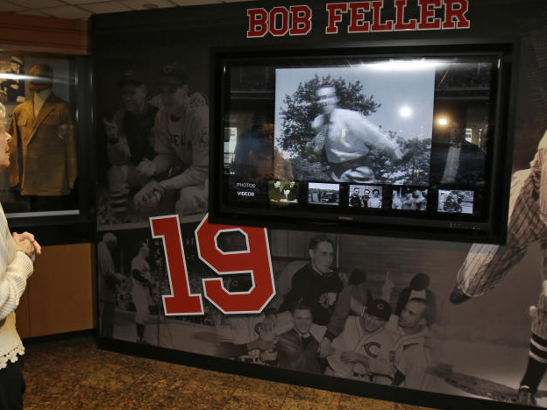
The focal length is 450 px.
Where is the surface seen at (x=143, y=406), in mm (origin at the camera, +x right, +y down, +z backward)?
(-833, 1299, -2864)

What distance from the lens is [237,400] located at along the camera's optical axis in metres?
2.93

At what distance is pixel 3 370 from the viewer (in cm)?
148

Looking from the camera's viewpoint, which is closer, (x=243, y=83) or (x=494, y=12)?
(x=494, y=12)

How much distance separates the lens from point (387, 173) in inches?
109

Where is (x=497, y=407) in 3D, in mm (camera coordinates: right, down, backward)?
(1406, 1274, -2701)

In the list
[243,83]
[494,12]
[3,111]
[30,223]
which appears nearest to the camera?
[3,111]

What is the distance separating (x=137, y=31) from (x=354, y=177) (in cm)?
196

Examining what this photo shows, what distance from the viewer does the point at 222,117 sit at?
10.4 ft

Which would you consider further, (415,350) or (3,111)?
(415,350)

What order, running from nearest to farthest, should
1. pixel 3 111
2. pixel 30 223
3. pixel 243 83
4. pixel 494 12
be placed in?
pixel 3 111 → pixel 494 12 → pixel 243 83 → pixel 30 223

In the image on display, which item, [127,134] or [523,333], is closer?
[523,333]

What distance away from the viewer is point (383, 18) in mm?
2738

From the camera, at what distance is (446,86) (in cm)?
262

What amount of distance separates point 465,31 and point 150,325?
3018 millimetres

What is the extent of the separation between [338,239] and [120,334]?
1985mm

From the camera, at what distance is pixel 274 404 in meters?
2.89

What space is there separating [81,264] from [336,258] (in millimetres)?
2236

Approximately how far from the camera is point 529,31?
2.49 m

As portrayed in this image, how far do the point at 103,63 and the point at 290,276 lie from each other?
85.9 inches

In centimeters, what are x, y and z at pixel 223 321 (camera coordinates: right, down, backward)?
(-36, 86, -328)

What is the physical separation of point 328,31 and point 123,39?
62.6 inches

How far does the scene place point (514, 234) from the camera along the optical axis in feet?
8.51
